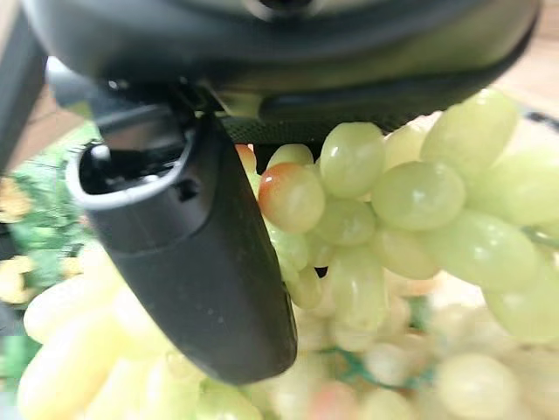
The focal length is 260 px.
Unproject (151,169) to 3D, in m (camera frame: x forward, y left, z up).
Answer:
(0.056, 0.027, 0.010)

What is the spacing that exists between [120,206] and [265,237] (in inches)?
1.46

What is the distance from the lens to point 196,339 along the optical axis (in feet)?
0.23

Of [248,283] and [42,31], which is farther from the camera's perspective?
[248,283]

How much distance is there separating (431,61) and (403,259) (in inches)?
2.50

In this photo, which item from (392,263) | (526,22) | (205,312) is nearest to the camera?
(526,22)

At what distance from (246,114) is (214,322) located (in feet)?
0.17

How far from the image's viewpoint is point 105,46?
1.65 inches

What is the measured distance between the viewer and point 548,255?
78 millimetres

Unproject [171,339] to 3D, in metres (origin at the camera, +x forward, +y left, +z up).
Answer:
(0.072, 0.029, -0.033)

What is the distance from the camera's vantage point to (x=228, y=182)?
0.06 meters

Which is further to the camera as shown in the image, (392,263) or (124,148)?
(392,263)

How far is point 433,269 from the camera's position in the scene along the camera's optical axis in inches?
3.54

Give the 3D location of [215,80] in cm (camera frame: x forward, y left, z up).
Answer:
(4.7, 1.1, 2.4)

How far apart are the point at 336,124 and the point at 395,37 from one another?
0.143 feet

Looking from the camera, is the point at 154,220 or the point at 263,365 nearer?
the point at 154,220

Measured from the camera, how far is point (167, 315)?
66mm

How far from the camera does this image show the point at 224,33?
0.129 feet

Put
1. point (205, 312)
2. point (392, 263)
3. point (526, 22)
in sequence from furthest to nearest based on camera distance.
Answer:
1. point (392, 263)
2. point (205, 312)
3. point (526, 22)

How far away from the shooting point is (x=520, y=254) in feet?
0.24

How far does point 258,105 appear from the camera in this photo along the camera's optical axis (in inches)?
2.19
